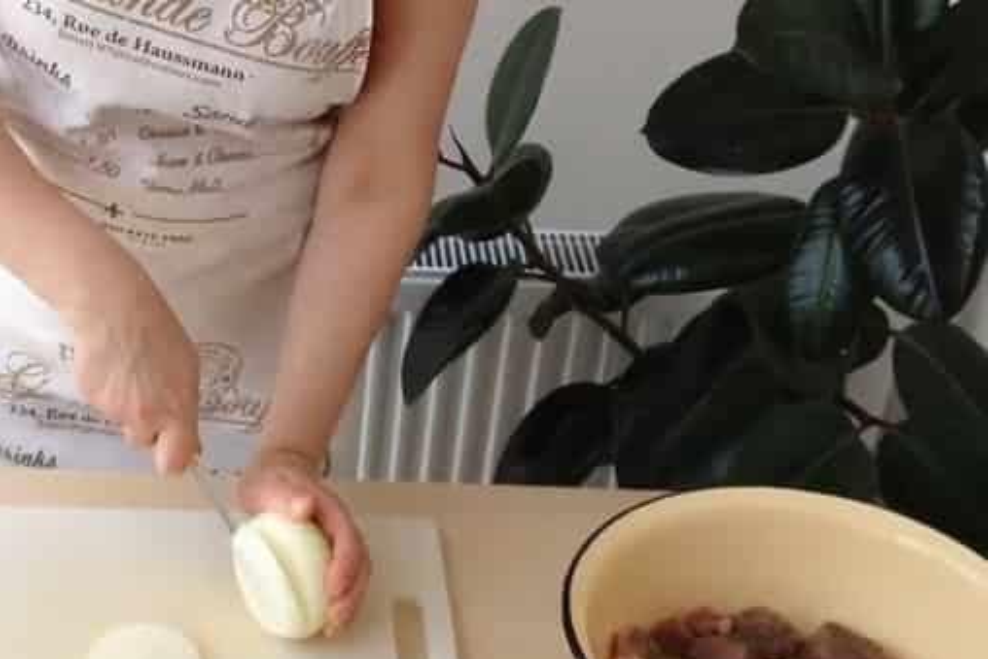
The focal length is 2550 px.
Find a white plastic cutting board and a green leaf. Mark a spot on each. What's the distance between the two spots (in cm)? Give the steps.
White plastic cutting board: at (168, 572), depth: about 167.8 cm
Green leaf: at (740, 121), depth: about 194.9 cm
Gap in the image plane: about 53.9 cm
Depth gap = 194.9 - 167.8 = 27.1 cm
Distance = sqrt(gap in the image plane^2 + depth gap^2) = sqrt(53.9^2 + 27.1^2) = 60.3 cm
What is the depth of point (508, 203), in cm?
208.4
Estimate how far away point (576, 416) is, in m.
2.253
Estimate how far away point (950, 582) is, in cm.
158.2
